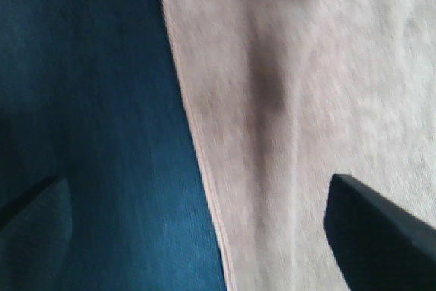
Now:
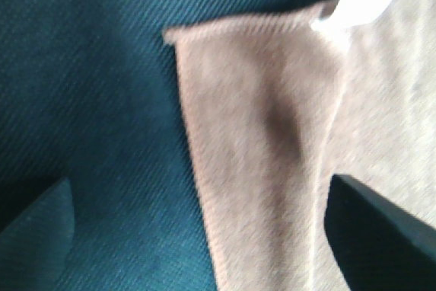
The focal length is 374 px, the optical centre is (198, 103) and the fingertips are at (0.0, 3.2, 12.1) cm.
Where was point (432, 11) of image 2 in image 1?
out of view
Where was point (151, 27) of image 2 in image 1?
out of view
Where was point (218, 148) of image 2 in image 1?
[206, 78]
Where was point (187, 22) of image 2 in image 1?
out of view
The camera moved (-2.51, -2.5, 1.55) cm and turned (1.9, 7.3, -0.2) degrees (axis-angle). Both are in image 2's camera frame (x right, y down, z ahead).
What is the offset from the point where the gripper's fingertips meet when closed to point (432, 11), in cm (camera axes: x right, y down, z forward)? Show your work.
In image 1: out of view, so can't triangulate
Estimated depth ~ 18.0 cm
Right of the camera ~ 11.1 cm
Down from the camera ~ -4.4 cm
Offset = (right, down, depth) - fingertips = (11.1, -4.4, 18.0) - (0.0, 3.2, 12.1) = (11.1, -7.6, 5.9) cm
Would closing now pinch that exact spot? no
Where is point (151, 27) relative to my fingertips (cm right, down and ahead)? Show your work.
In image 1: out of view, so can't triangulate
Estimated depth ~ 12.0 cm
Right of the camera = (x - centre x) * depth / focal length = (151 - 198) * 12.0 / 374 = -1.5 cm
Down from the camera = (y - centre y) * depth / focal length = (27 - 103) * 12.0 / 374 = -2.4 cm
Offset = (right, down, depth) - fingertips = (-1.5, -2.4, 12.0) - (0.0, 3.2, 12.1) = (-1.5, -5.6, -0.1) cm
Would closing now pinch that exact spot? no
